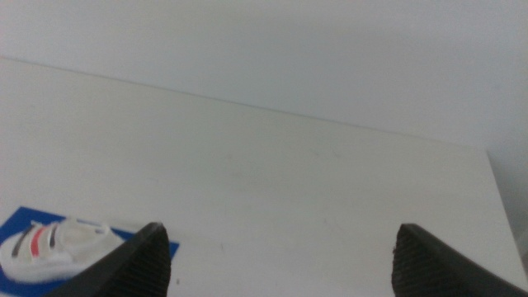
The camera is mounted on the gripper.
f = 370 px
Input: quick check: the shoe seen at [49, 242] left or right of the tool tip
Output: left
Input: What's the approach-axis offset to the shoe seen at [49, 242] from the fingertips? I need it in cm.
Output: 20.2 cm
